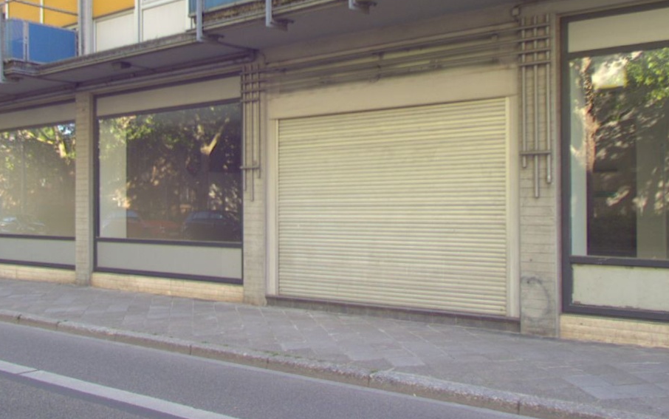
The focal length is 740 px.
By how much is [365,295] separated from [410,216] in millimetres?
1176

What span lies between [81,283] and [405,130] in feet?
22.0

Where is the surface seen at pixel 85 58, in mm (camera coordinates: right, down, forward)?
(-4422, -2626, 12611)

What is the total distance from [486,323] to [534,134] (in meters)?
2.12

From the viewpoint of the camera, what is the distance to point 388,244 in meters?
9.39

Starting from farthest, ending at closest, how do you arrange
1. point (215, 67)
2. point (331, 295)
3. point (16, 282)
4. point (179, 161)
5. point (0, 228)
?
point (179, 161) → point (0, 228) → point (16, 282) → point (215, 67) → point (331, 295)

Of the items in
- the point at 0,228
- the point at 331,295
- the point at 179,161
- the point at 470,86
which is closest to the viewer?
the point at 470,86

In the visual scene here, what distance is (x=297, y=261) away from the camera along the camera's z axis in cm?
1018

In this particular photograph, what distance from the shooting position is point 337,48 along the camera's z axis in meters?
9.69

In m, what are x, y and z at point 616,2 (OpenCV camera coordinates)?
(2.83, -2.05, 7.95)

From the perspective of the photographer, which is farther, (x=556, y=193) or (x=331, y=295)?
(x=331, y=295)

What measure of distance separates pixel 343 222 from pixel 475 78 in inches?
95.5

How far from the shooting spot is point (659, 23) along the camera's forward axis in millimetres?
7743

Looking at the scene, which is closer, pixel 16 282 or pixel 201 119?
pixel 201 119

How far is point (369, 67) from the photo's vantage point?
9.50 metres

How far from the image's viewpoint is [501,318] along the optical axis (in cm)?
857

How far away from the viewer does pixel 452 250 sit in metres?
8.93

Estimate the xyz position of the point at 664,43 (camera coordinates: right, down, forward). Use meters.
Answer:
(3.18, -1.58, 7.71)

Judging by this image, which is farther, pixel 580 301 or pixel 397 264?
pixel 397 264

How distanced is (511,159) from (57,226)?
38.2 feet

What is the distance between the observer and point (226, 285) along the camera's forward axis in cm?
1098

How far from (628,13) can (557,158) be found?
5.09 ft

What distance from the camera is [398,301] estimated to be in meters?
9.38
